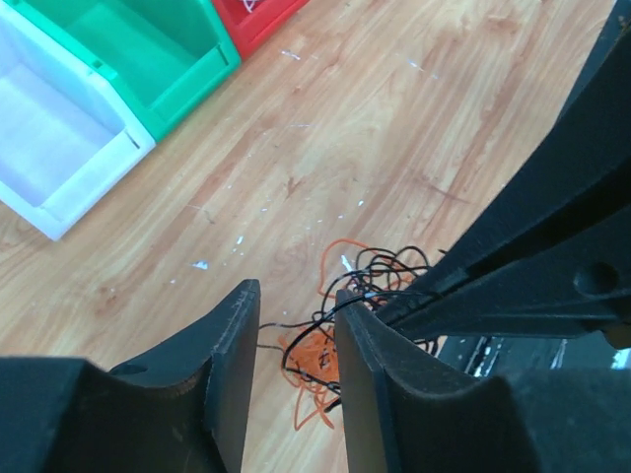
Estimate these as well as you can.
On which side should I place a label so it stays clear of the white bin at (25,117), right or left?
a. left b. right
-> b.
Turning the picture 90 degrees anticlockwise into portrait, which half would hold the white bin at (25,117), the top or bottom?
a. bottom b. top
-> a.
